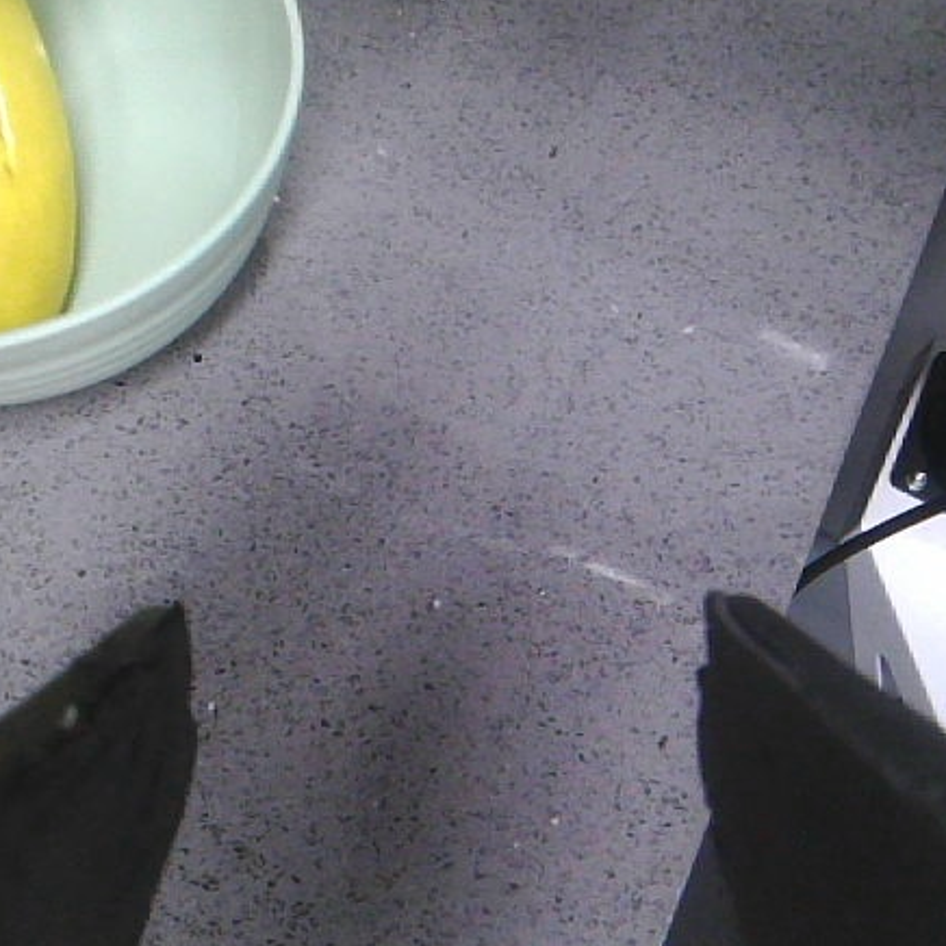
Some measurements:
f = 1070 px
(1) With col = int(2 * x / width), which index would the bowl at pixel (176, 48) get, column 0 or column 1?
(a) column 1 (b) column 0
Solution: b
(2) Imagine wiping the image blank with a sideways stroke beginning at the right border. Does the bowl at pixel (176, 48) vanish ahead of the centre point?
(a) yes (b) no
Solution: b
